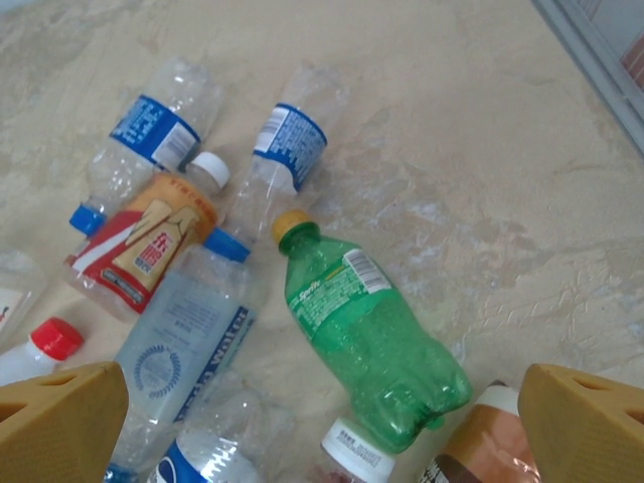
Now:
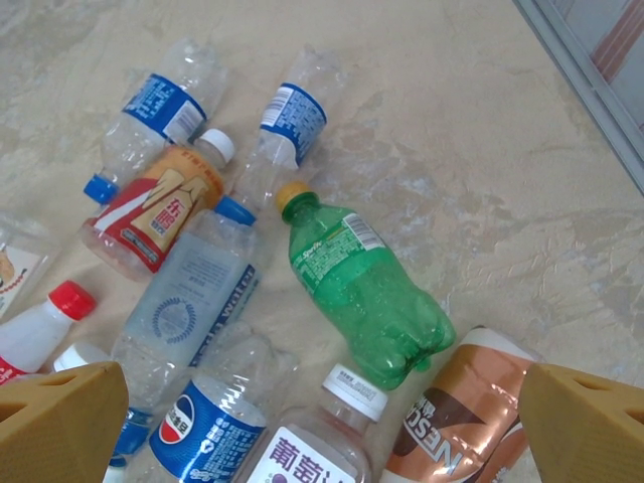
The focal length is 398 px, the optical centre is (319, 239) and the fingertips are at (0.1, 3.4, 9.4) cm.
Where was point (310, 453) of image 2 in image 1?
out of view
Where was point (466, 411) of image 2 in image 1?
out of view
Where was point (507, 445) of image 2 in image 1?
out of view
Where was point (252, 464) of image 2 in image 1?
out of view
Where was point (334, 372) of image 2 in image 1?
[334, 431]
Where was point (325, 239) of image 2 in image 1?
[324, 279]
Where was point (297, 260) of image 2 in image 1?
[293, 301]
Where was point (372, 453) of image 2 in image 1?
out of view
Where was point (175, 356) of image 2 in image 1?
[158, 412]
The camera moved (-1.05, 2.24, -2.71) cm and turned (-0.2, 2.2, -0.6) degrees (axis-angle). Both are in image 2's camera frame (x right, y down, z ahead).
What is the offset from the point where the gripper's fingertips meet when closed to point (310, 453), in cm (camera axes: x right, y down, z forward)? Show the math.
Match in image 1: out of view, so can't triangulate
Depth by eye ≈ 22.5 cm
Right of the camera = (x - centre x) · depth / focal length = (310 - 319) · 22.5 / 398 = -0.5 cm
Down from the camera = (y - centre y) · depth / focal length = (453 - 239) · 22.5 / 398 = 12.1 cm
Offset = (right, down, depth) - fingertips = (-0.5, 12.1, 22.5) - (0.1, 3.4, 9.4) = (-0.6, 8.7, 13.1) cm
Between the fingers? no
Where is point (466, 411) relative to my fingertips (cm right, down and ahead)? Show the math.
Match in image 1: out of view, so can't triangulate
Depth by eye ≈ 20.8 cm
Right of the camera ≈ 7.8 cm
Down from the camera ≈ 9.1 cm
Offset = (right, down, depth) - fingertips = (7.8, 9.1, 20.8) - (0.1, 3.4, 9.4) = (7.7, 5.7, 11.4) cm
Between the fingers? no
